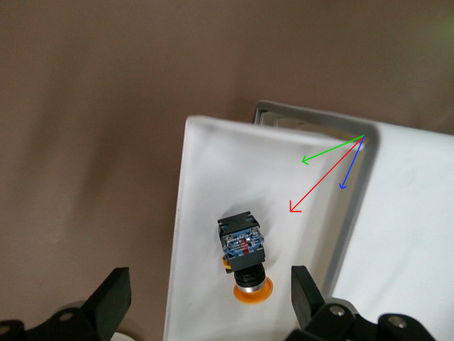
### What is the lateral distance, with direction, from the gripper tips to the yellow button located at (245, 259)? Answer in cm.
right 2.6 cm

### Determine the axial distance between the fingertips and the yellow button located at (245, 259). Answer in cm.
7.6 cm

